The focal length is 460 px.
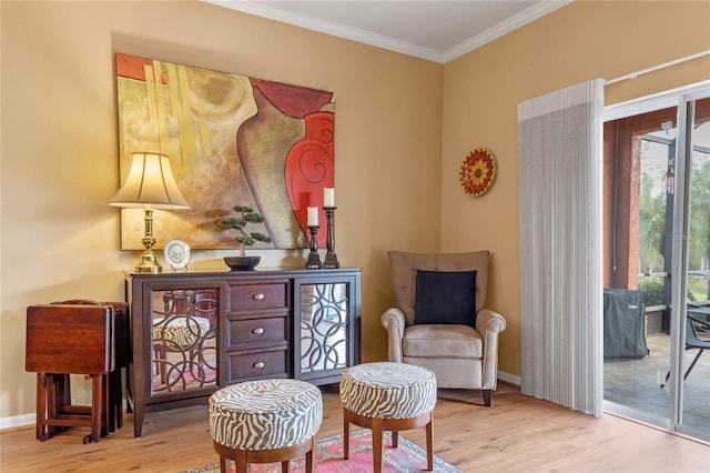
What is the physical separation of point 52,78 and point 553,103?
317cm

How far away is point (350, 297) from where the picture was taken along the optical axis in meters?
3.24

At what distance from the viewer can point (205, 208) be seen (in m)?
3.12

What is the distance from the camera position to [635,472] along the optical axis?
2182 millimetres

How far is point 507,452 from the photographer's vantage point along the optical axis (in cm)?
239

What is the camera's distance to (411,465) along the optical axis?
7.30ft

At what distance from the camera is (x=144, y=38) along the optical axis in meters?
2.99

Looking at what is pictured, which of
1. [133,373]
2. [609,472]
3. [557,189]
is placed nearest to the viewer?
[609,472]

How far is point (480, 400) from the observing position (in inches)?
125

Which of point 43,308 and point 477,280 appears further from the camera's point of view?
point 477,280

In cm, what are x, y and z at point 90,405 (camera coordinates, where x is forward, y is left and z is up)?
(279, 159, -102)

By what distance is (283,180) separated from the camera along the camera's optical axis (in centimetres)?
342

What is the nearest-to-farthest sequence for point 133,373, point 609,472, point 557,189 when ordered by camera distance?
point 609,472
point 133,373
point 557,189

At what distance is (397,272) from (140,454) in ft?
6.93

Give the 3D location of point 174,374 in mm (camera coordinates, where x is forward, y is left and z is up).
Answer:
(2668, 1040, -797)

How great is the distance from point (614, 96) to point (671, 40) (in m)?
0.40

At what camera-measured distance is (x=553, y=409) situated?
119 inches

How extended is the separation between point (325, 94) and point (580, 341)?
2.52 metres

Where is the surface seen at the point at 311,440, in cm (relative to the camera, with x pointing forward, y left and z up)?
(187, 18, -82)

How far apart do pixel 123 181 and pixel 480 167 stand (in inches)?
104

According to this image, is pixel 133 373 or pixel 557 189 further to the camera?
pixel 557 189

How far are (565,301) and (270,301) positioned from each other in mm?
1926

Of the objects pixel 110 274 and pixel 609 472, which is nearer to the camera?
pixel 609 472
